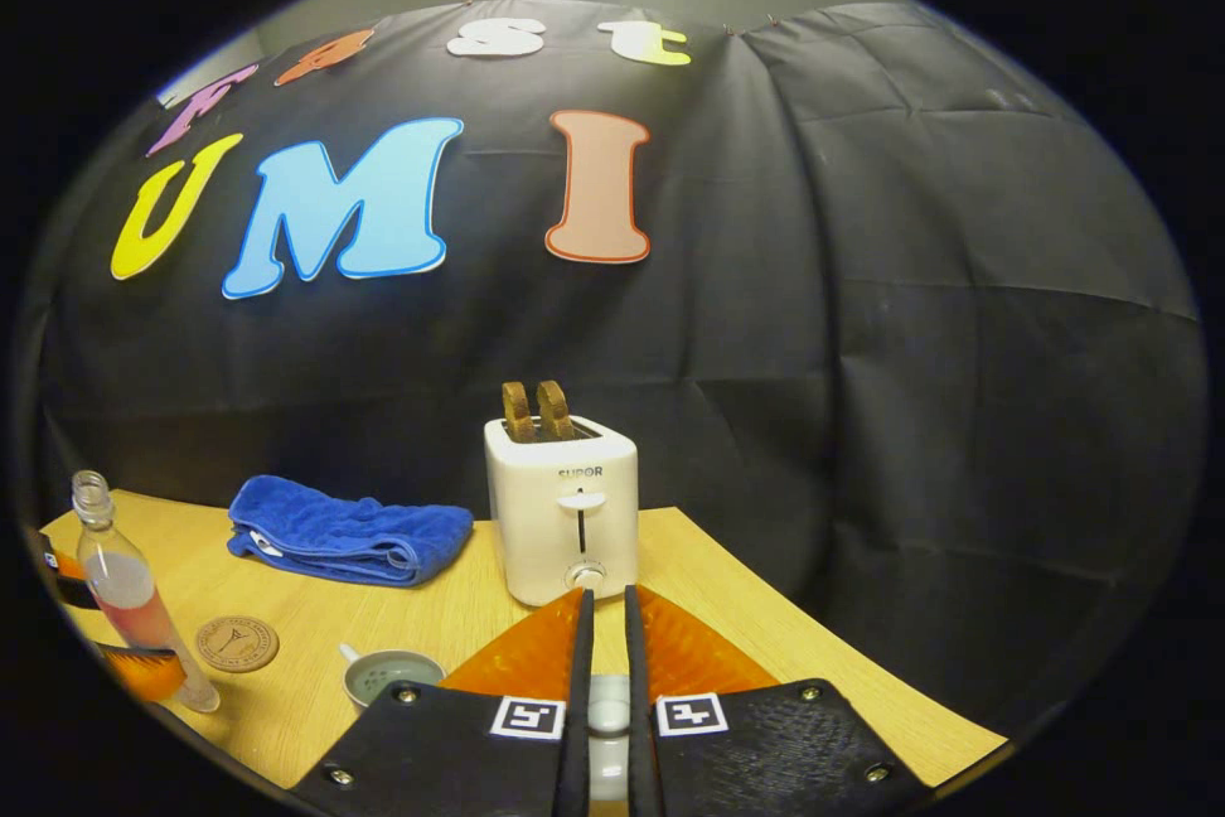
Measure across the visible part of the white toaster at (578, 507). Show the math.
Real size ≈ 12.3 cm
Opposite edges: (492, 515), (636, 502)
Size in the image = √((636 - 492)² + (515 - 502)²) = 145 px
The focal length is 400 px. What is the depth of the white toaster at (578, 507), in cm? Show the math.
Distance = focal length · real size / size in the image = 400 · 12.3 / 145 = 33.9 cm
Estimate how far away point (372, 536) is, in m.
0.391
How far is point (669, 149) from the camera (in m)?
0.545
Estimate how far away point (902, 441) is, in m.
0.398
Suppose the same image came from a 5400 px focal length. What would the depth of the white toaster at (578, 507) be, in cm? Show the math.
Distance = focal length · real size / size in the image = 5400 · 12.3 / 145 = 458.1 cm
